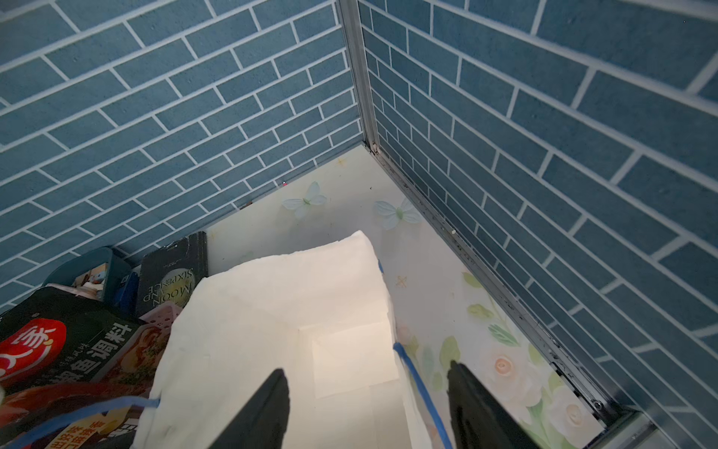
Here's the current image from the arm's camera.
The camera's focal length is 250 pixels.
front-most of pixel x=441, y=384, pixel x=191, y=164 - Pixel x=441, y=384.
pixel x=552, y=201 depth - 29.9 cm.
closer to camera (pixel x=219, y=360 vs pixel x=309, y=121) - Pixel x=219, y=360.
